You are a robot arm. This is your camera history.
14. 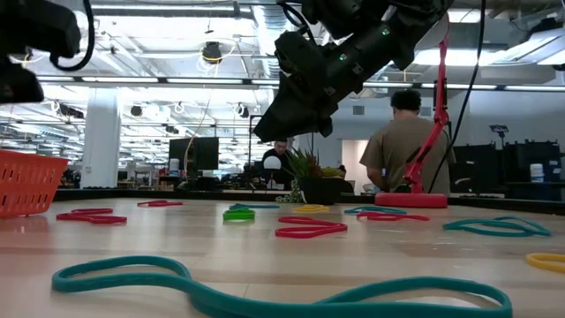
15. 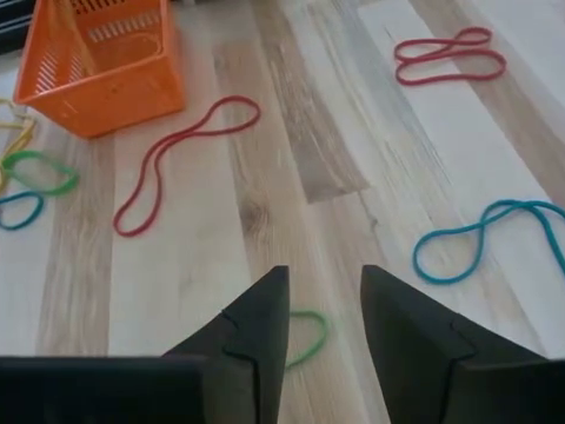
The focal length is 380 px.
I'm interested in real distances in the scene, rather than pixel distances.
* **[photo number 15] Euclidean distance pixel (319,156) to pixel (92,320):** 17.4 centimeters.
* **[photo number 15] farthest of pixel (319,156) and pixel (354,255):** Pixel (319,156).
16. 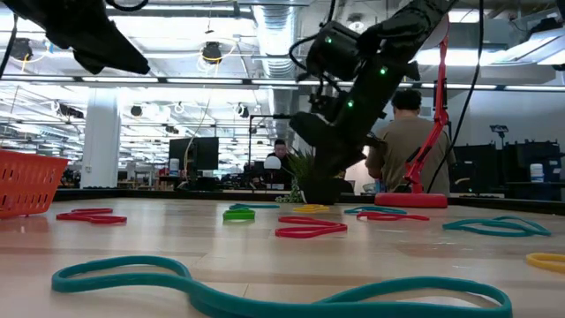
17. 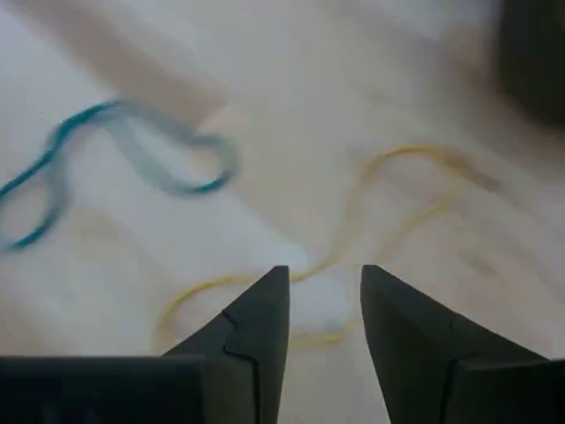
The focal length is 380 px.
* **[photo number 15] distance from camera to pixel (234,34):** 34.8 centimeters.
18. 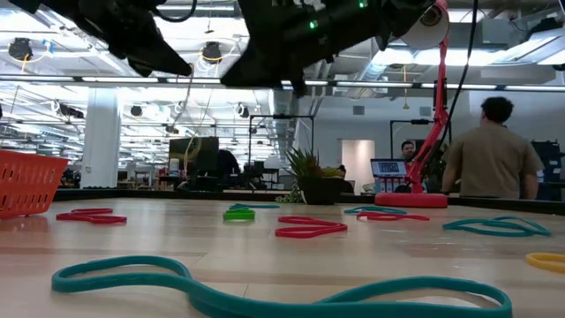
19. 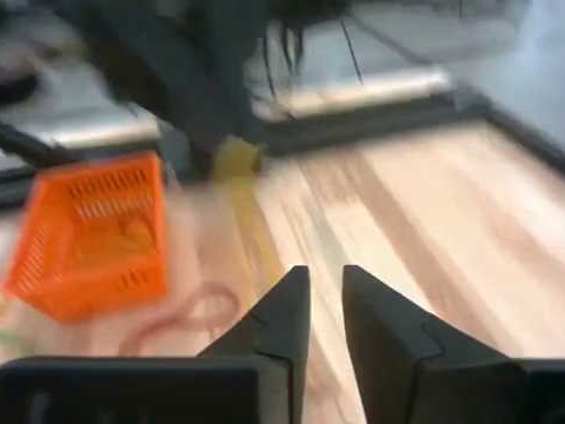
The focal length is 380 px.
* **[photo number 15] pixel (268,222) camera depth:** 23.9 centimeters.
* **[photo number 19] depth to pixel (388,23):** 379.9 centimeters.
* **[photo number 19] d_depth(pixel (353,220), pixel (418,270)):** 5.3 centimeters.
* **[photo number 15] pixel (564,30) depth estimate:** 27.3 centimeters.
